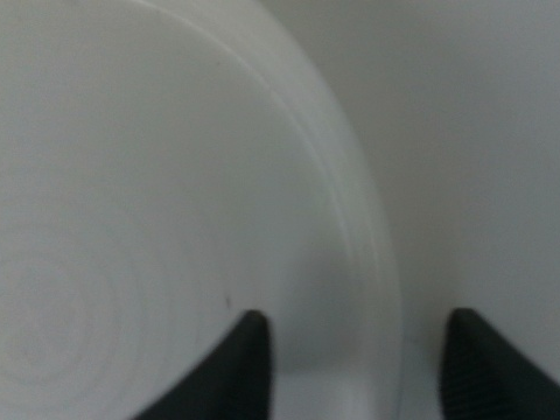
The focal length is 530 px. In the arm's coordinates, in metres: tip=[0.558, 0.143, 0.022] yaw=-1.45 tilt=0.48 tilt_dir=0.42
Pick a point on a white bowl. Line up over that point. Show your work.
White bowl: at (132, 210)
Going straight down, the gripper lands at: (356, 352)
Gap right in the image ≈ -0.054 m
Gap up in the image ≈ 0.034 m
Image right, in the arm's axes = (cos(yaw), sin(yaw)) = (cos(-1.45), sin(-1.45)) = (0.121, -0.993)
Image up, in the arm's axes = (-sin(yaw), cos(yaw)) = (0.993, 0.121)
Move = gap right × image right + gap up × image up = -0.054 × (0.121, -0.993) + 0.034 × (0.993, 0.121) = (0.027, 0.058) m
New position = tip + move = (0.558, 0.143) + (0.027, 0.058) = (0.585, 0.201) m
Length of the move = √(0.027² + 0.058²) = 0.064 m
Lined up before moving (within 0.02 m)? 0.064 ≥ 0.02, so no
